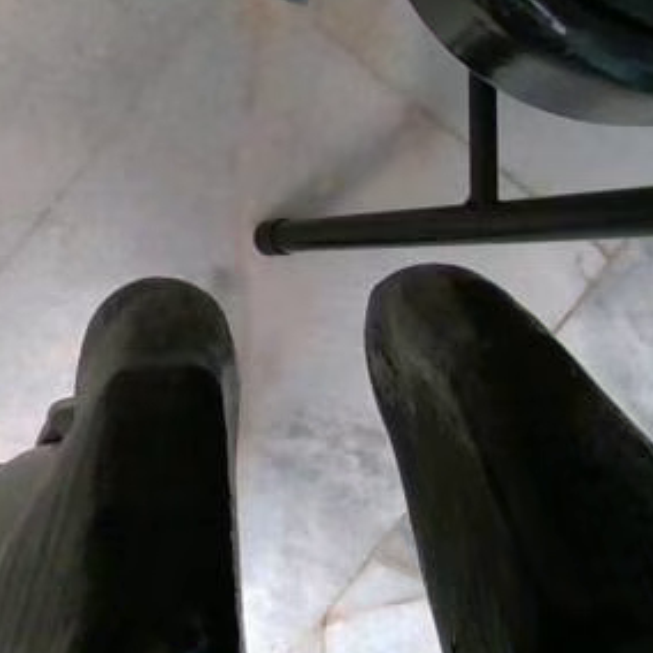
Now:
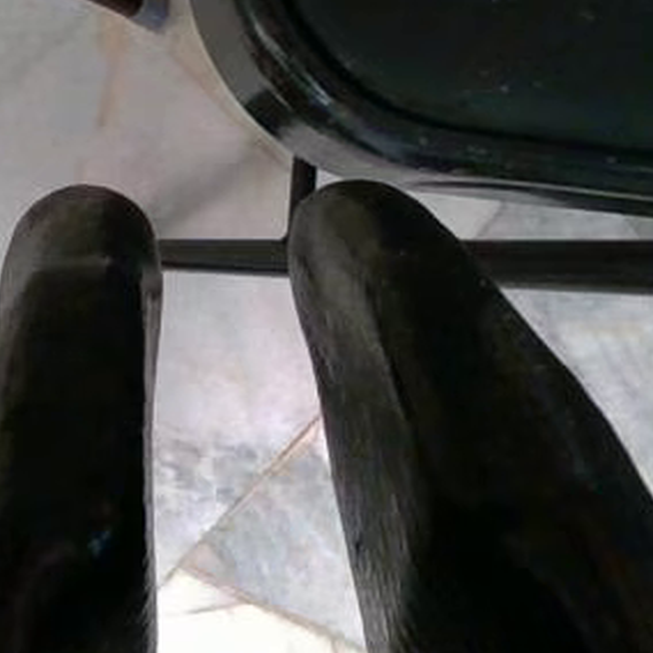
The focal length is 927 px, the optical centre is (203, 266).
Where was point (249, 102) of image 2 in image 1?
[455, 42]
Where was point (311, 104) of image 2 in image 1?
[540, 34]
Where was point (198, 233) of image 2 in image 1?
[363, 207]
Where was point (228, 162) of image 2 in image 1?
[387, 131]
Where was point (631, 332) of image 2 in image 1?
out of view
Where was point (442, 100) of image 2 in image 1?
out of view
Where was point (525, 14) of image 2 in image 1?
out of view
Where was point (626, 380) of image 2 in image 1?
out of view
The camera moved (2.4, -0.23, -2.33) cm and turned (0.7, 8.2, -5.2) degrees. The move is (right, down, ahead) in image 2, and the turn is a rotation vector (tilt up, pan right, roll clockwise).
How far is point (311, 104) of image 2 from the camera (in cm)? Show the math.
Same point in image 1: (540, 34)
Lens distortion: small
With the camera's turn undone = (540, 34) rotated by (-0.7, -8.2, 5.2) degrees = (414, 80)
Disparity in x = 414 - 311 = 103 px
Pixels from centre = 414 - 203 = 211 px
Depth = (focal length * move right - pixels from centre * move ahead) / disparity = (927 * 2.4 - 211 * (-2.33)) / 103 = (2224.8 - (-491.63)) / 103 = 2716.43 / 103 = 26.4 cm
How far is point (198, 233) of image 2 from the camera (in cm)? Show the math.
Same point in image 1: (363, 207)
Lens distortion: small
With the camera's turn undone = (363, 207) rotated by (-0.7, -8.2, 5.2) degrees = (233, 228)
Disparity in x = 233 - 198 = 35 px
Pixels from centre = 233 - 203 = 30 px
Depth = (focal length * move right - pixels from centre * move ahead) / disparity = (927 * 2.4 - 30 * (-2.33)) / 35 = (2224.8 - (-69.9)) / 35 = 2294.7 / 35 = 65.6 cm
